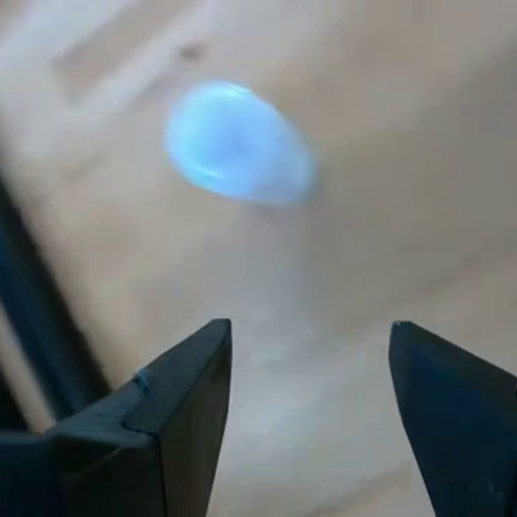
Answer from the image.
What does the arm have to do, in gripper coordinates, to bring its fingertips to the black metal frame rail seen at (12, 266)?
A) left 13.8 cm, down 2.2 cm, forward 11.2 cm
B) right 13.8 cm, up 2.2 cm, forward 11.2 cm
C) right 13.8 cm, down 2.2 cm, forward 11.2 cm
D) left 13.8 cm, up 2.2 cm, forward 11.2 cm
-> A
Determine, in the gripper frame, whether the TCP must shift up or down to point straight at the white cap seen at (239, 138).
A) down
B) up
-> B
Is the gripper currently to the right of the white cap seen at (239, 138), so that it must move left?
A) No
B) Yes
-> B
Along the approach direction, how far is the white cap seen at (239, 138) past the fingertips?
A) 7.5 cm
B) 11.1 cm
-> B
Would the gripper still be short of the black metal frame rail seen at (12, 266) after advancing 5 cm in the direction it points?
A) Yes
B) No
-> A
